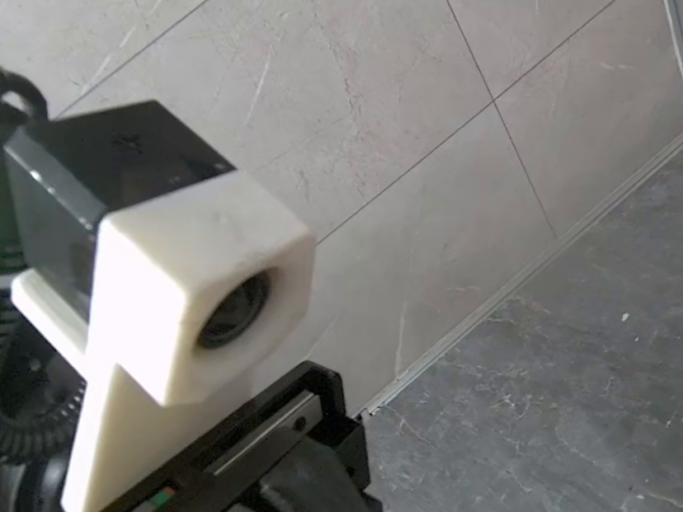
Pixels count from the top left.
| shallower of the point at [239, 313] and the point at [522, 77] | The point at [239, 313] |
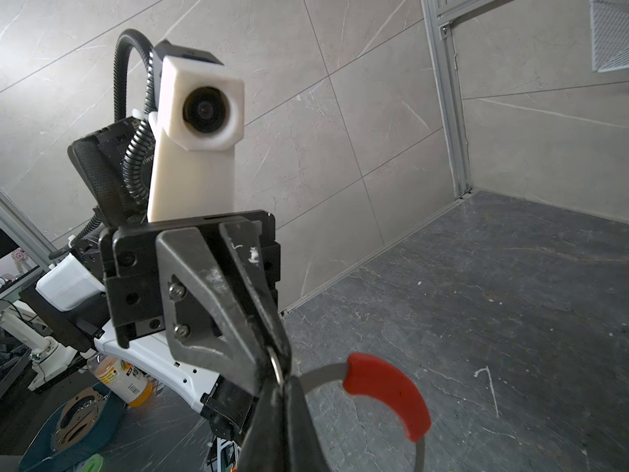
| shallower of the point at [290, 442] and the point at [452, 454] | The point at [290, 442] |
